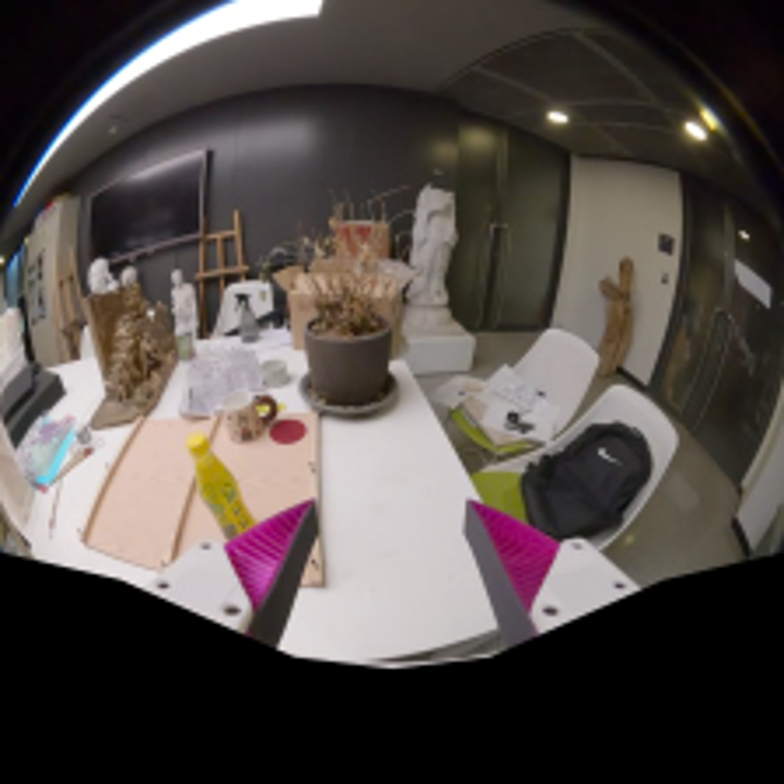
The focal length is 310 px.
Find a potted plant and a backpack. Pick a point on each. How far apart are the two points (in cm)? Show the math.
Potted plant: pixel (348, 348), depth ≈ 68.7 cm
Backpack: pixel (586, 488), depth ≈ 75.6 cm
Difference across the image ≈ 79.0 cm
Depth difference = 75.6 - 68.7 = 6.9 cm
Distance = √(difference across the image² + depth difference²) = √(79.0² + 6.9²) = 79.3 cm
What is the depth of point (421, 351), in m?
2.486
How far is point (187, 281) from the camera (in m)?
2.235
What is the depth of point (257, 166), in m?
1.891
